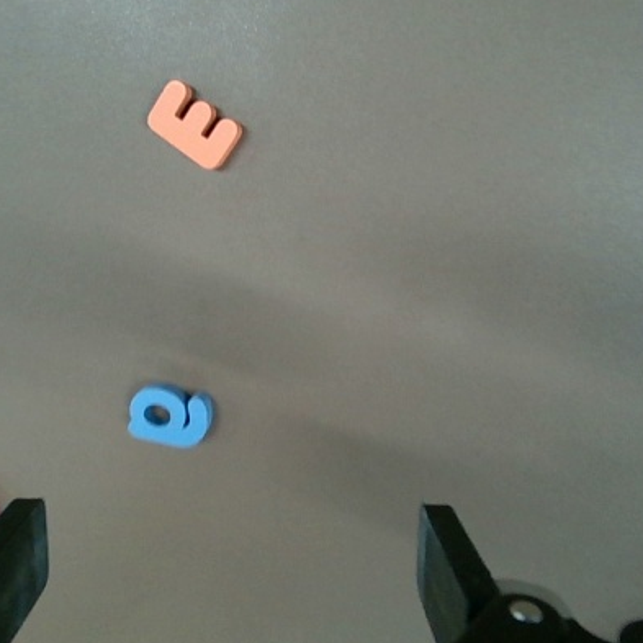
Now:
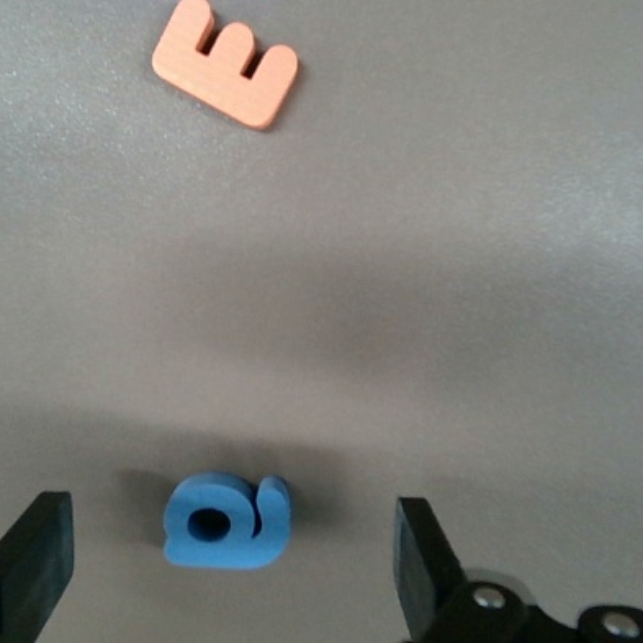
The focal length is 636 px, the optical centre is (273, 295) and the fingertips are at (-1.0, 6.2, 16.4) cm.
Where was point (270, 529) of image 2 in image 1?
[195, 424]
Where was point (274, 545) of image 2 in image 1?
[197, 434]
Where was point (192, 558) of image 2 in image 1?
[145, 435]
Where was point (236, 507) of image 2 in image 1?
[175, 407]
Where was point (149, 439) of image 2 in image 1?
[127, 355]
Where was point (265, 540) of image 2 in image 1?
[192, 430]
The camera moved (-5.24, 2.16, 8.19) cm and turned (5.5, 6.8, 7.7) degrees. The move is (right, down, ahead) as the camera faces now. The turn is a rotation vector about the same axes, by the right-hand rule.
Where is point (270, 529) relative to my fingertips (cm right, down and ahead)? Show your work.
Same point in image 1: (195, 424)
Lens distortion: small
Without the rotation = (195, 424) rotated by (-5.5, -6.8, -7.7) degrees = (137, 507)
Shift in x = 137 − 270 = -133 px
Pixels from centre = 137 − 273 = -136 px
Depth = (focal length × move right − pixels from centre × move ahead) / shift = (636 × (-5.24) − (-136) × 8.19) / (-133) = (-3332.64 − (-1113.84)) / (-133) = -2218.8 / (-133) = 16.7 cm
Right of the camera = (x − centre x) × depth / focal length = (270 − 273) × 16.7 / 636 = -0.1 cm
Down from the camera = (y − centre y) × depth / focal length = (529 − 295) × 16.7 / 636 = 6.1 cm
Offset = (right, down, depth) − fingertips = (-0.1, 6.1, 16.7) − (-1.0, 6.2, 16.4) = (0.9, -0.1, 0.3) cm
Between the fingers? yes
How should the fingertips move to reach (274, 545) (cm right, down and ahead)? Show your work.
Same point in image 1: (197, 434)
Lens distortion: small
Without the rotation = (197, 434) rotated by (-5.5, -6.8, -7.7) degrees = (141, 518)
Shift in x = 141 − 274 = -133 px
Pixels from centre = 141 − 273 = -132 px
Depth = (focal length × move right − pixels from centre × move ahead) / shift = (636 × (-5.24) − (-132) × 8.19) / (-133) = (-3332.64 − (-1081.08)) / (-133) = -2251.56 / (-133) = 16.9 cm
Right of the camera = (x − centre x) × depth / focal length = (274 − 273) × 16.9 / 636 = 0.0 cm
Down from the camera = (y − centre y) × depth / focal length = (545 − 295) × 16.9 / 636 = 6.6 cm
Offset = (right, down, depth) − fingertips = (0.0, 6.6, 16.9) − (-1.0, 6.2, 16.4) = (1.0, 0.4, 0.5) cm
Between the fingers? yes
